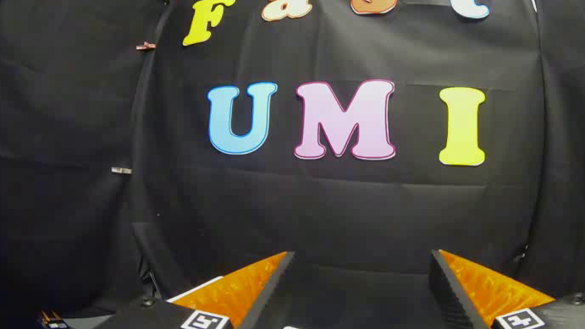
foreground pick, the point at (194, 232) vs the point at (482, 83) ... the point at (482, 83)
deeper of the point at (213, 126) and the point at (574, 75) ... the point at (213, 126)
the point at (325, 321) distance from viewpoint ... 97.2 cm
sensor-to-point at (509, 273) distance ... 71.0 cm
